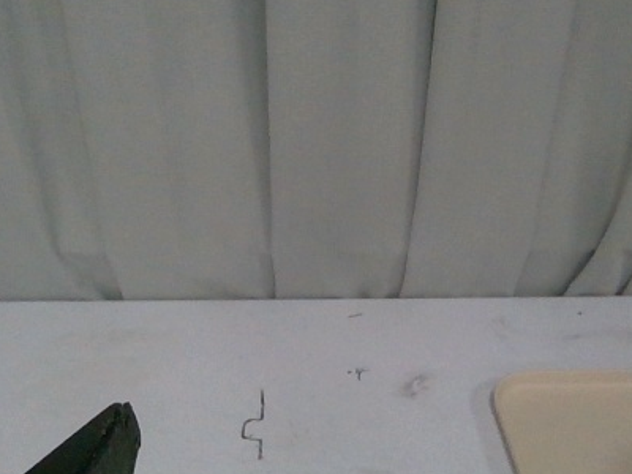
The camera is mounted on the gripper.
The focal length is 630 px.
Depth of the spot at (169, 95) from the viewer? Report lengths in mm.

473 mm.

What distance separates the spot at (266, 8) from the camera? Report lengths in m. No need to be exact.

0.44 m.

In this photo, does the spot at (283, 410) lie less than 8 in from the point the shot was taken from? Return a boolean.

False

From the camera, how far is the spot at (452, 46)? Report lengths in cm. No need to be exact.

45 cm.

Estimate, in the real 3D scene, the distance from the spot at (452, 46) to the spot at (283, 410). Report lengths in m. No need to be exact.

0.29 m.

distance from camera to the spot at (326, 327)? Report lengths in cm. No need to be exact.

56 cm.

